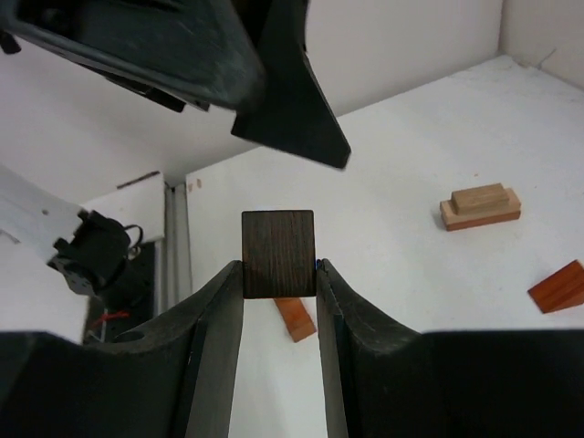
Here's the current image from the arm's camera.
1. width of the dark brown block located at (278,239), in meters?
My estimate is 0.030 m.
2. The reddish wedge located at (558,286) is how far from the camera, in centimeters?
36.5 cm or so.
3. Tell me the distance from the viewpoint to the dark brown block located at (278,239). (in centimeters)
Roughly 14.6 cm from the viewpoint.
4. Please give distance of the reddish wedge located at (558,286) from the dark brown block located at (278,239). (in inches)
It's about 14.1 in.
